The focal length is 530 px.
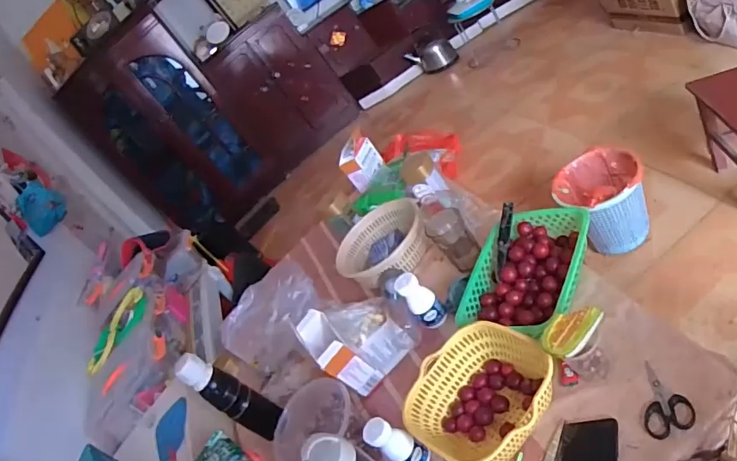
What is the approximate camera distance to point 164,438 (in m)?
1.054

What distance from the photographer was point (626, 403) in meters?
0.576

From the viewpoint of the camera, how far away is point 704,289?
1.053m

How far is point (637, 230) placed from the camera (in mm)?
1253

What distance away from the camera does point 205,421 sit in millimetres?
1090

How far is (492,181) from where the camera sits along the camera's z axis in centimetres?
190.4

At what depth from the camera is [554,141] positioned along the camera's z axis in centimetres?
183.7

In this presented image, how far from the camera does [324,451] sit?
0.583 m
